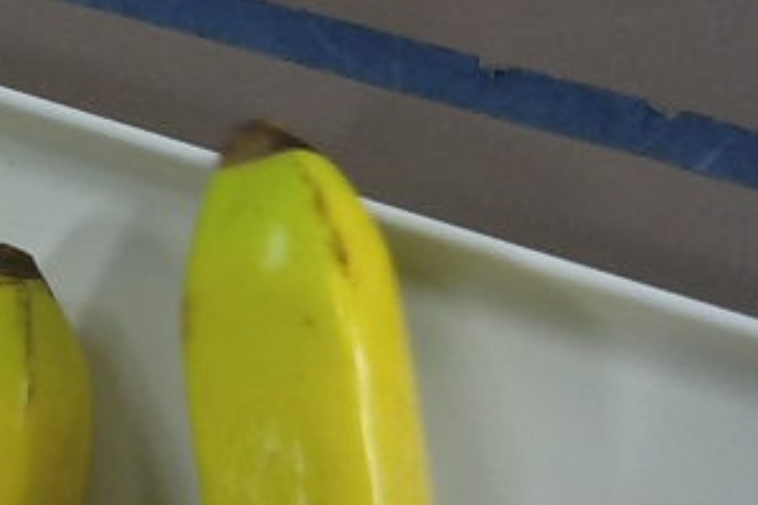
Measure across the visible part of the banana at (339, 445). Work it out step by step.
Actual span ≈ 3.3 cm
Endpoints: (199, 460), (421, 437)
Span in the image = √((421 − 199)² + (460 − 437)²) = 223 px
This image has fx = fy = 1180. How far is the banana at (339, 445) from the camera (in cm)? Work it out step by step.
Distance from the camera = focal length × actual span / span in the image = 1180 × 3.3 / 223 = 17.5 cm
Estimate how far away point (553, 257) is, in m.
0.20
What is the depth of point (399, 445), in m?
0.17
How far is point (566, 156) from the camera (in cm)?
21.0
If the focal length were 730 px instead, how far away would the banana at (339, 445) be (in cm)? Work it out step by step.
Distance from the camera = focal length × actual span / span in the image = 730 × 3.3 / 223 = 10.8 cm
